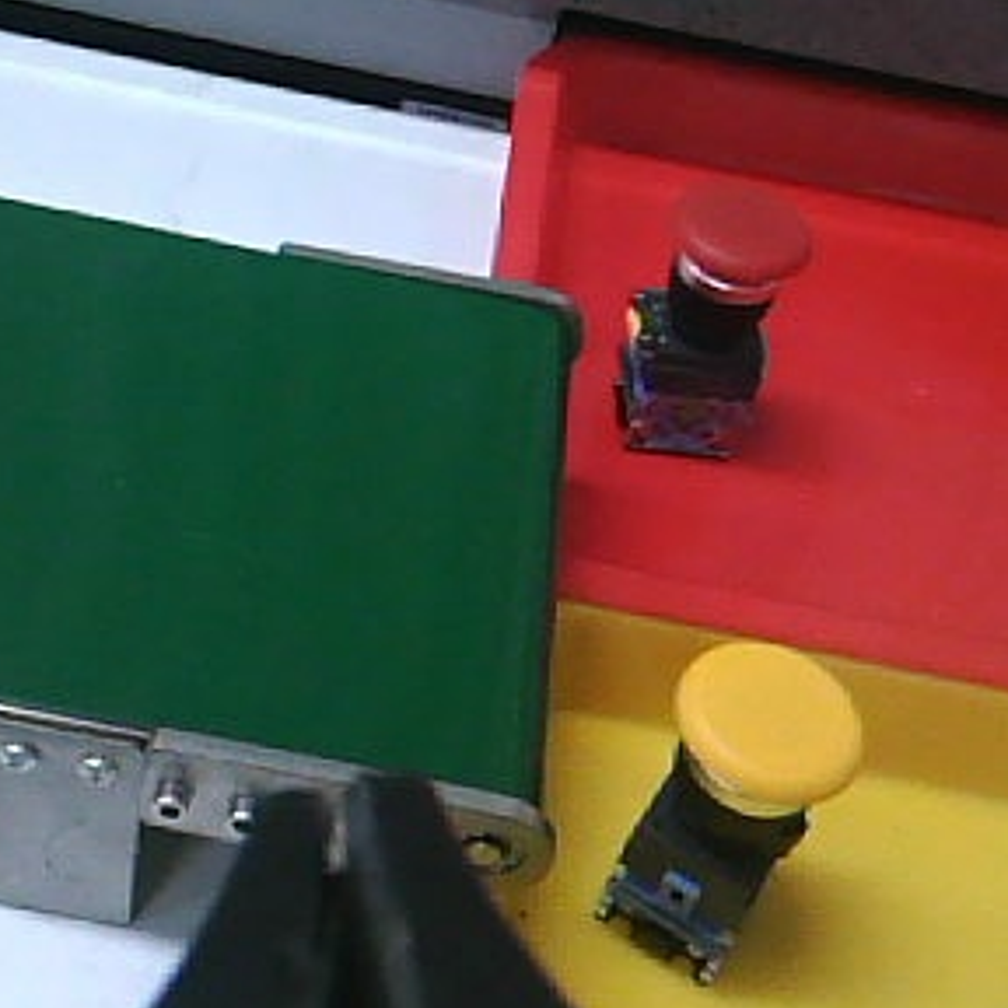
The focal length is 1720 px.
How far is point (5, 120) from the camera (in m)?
0.582
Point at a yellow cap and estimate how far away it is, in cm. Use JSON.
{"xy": [764, 719], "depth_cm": 34.3}
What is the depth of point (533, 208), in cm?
52.3
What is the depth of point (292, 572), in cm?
36.4
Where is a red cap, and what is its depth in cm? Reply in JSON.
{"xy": [743, 243], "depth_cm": 45.4}
